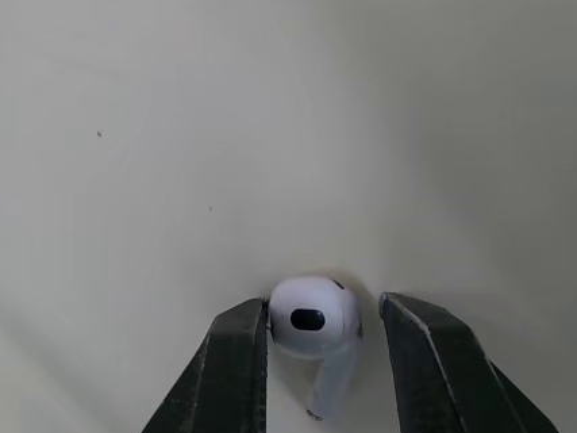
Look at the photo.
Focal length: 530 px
| point (341, 333) z distance from camera | 9.3 cm |
| point (181, 221) distance from point (388, 230) | 4.0 cm |
| nearer the camera, point (480, 379) or point (56, 344) | point (480, 379) |
| point (365, 255) z-depth | 10.2 cm |
| point (388, 230) depth value | 10.0 cm |
